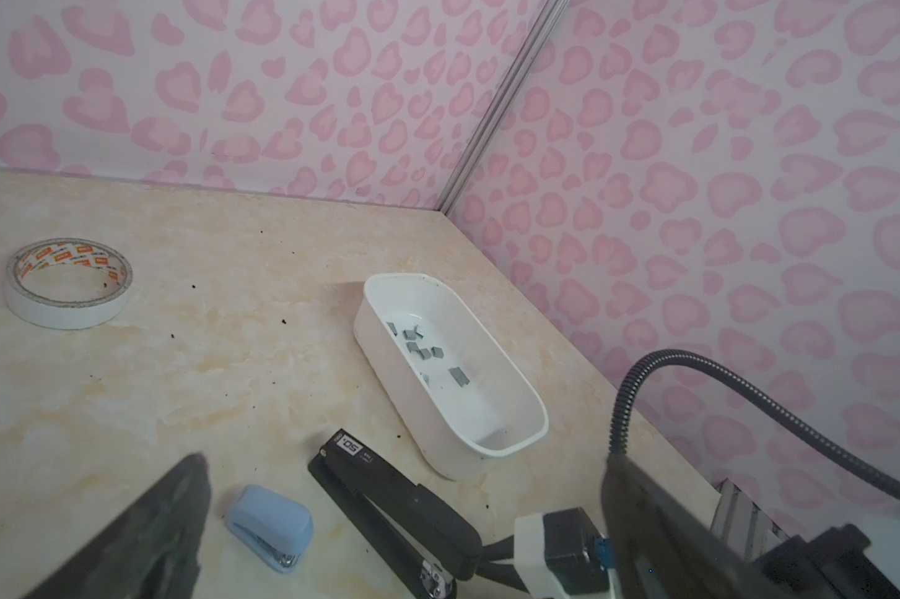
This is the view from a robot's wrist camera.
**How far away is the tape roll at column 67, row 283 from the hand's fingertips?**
About 43.4 centimeters.

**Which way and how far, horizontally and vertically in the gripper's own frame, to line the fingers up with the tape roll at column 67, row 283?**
Left: 31.1 centimeters, down: 12.2 centimeters.

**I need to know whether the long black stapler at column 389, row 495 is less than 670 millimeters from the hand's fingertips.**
Yep.

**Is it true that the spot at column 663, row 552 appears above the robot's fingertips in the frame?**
Nope.

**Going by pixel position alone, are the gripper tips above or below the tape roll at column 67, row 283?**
Below.

